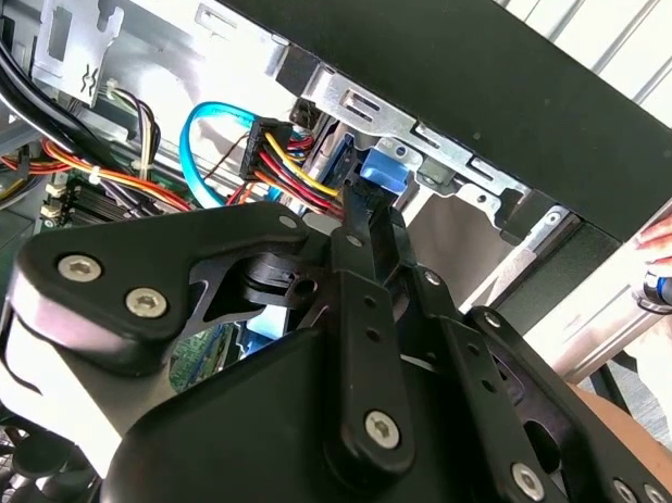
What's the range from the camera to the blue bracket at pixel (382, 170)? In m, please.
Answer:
About 0.150 meters.
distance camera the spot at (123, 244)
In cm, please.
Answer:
About 8.0 centimeters.
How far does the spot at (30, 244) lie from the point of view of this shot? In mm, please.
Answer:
About 70 millimeters.
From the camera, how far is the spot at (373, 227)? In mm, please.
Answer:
About 162 millimeters.
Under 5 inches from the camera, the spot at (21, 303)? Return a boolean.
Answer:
True
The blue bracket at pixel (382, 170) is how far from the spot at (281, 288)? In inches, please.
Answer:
About 2.3 inches.
